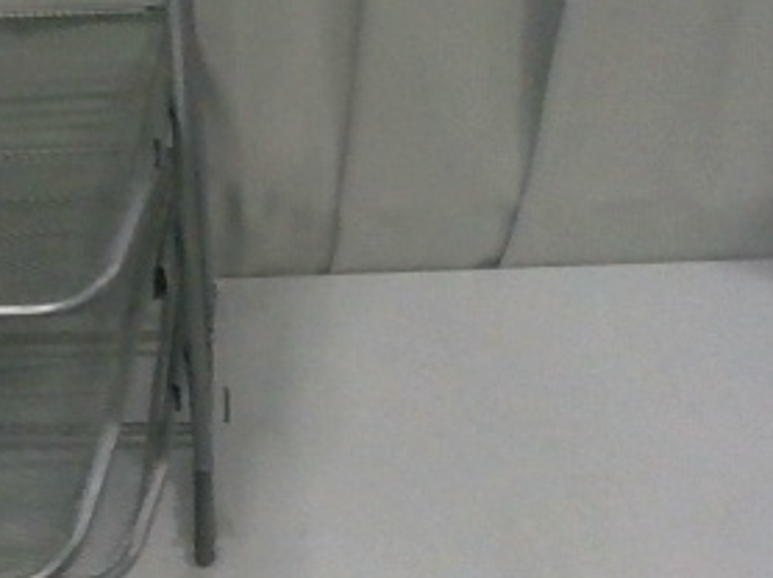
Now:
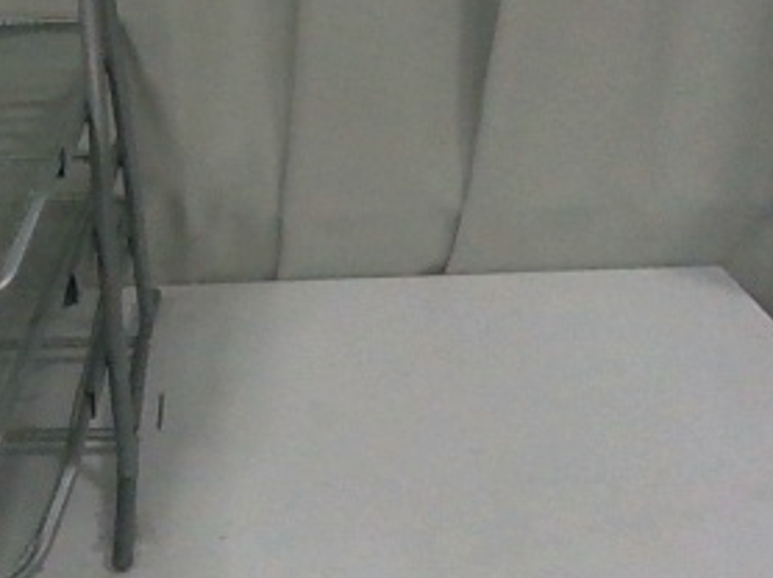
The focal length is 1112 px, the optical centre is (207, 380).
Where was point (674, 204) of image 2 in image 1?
[733, 196]
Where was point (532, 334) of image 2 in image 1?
[593, 328]
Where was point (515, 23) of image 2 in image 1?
[581, 14]
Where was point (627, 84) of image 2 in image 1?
[690, 76]
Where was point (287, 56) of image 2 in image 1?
[349, 48]
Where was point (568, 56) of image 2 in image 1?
[632, 48]
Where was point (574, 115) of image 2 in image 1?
[636, 107]
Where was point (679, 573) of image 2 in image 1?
[762, 568]
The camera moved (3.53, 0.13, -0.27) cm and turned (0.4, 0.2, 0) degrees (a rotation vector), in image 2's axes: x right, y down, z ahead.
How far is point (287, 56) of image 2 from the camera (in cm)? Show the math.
Match in image 1: (349, 48)
Lens distortion: small
Corrected for the turn = (349, 48) rotated by (-0.4, -0.2, 0) degrees = (345, 57)
Parallax in x = 345 - 287 = 58 px
Pixels from centre = 345 - 207 = 138 px
Depth = (focal length * move right - pixels from centre * move ahead) / parallax = (1112 * 3.53 - 138 * (-0.27)) / 58 = (3925.36 - (-37.26)) / 58 = 3962.62 / 58 = 68.3 cm
